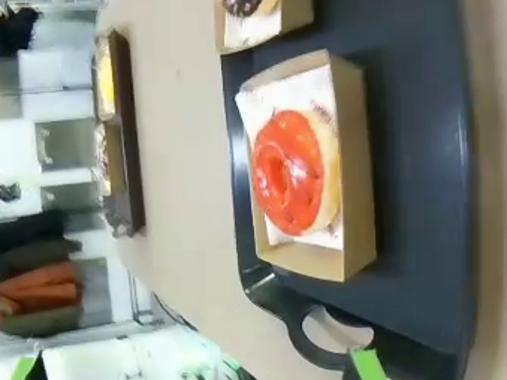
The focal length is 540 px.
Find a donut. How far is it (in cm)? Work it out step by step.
Location: (296, 172)
Endpoints: (296, 111), (296, 235)
Size in pixels = 235 − 111 = 124 px
Real size ≈ 8.9 cm
Depth = focal length × real size ÷ size in pixels = 540 × 8.9 ÷ 124 = 38.8 cm
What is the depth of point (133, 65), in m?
0.93
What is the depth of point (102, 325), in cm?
457.9
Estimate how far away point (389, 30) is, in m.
0.30
